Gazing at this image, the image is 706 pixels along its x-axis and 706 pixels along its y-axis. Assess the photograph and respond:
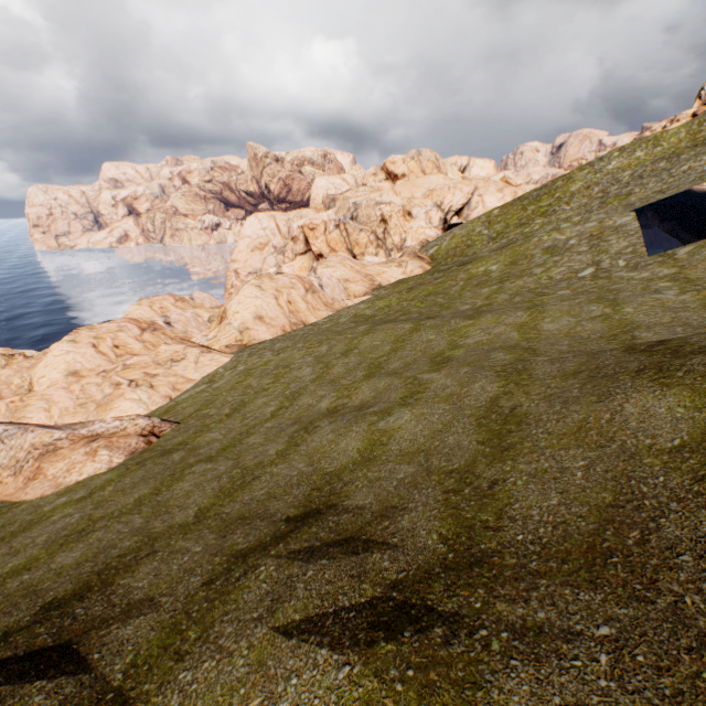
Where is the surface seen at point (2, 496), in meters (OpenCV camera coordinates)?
(-13.74, 5.65, 13.84)

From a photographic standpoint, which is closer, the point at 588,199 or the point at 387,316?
the point at 387,316

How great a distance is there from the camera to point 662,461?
195 inches

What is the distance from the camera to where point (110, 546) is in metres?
8.12

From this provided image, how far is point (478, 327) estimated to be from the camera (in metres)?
17.9

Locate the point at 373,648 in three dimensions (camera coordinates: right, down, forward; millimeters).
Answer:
(194, 2805, 3355)

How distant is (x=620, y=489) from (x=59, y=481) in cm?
1782

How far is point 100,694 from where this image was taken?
407 centimetres

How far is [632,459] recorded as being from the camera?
5.24m

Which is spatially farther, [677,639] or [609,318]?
[609,318]

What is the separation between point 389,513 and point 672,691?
4.16 metres

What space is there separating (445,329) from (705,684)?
56.0ft

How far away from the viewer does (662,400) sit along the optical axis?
239 inches

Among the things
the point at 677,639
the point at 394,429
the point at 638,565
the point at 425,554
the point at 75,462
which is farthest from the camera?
the point at 75,462

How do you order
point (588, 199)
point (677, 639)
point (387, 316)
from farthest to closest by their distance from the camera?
point (588, 199)
point (387, 316)
point (677, 639)

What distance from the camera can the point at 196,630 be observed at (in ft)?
15.0

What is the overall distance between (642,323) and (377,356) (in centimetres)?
1073

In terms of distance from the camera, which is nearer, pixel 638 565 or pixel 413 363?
pixel 638 565

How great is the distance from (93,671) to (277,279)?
1386 inches

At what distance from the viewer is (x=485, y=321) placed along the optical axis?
1833 cm

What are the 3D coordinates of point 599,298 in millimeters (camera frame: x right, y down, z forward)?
(12124, -2685, 17359)

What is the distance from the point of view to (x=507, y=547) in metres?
4.55

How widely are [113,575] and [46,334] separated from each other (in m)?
80.4
